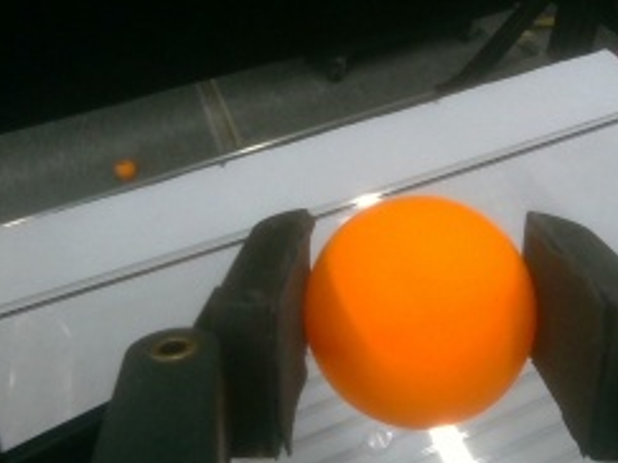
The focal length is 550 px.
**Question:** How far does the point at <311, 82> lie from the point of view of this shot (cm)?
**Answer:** roughly 138.7 cm

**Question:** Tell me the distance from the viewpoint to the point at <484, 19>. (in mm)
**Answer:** roughly 1527 mm

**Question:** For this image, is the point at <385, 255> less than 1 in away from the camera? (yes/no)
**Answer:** no

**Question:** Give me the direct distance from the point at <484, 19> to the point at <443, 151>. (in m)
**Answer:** roughly 1.428 m

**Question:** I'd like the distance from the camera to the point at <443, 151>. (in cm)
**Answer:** roughly 29.1 cm

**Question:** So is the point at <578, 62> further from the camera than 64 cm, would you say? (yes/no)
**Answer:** no

